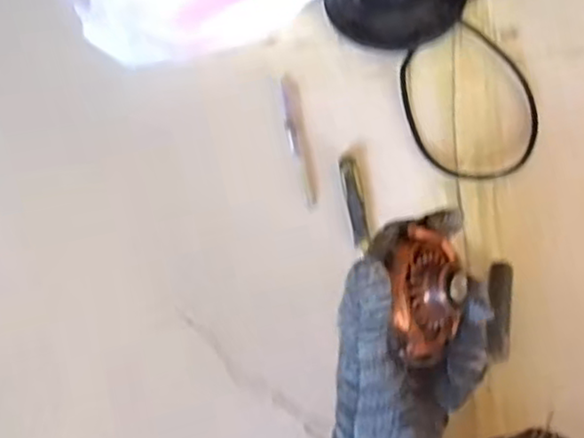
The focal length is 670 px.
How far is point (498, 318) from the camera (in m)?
0.52
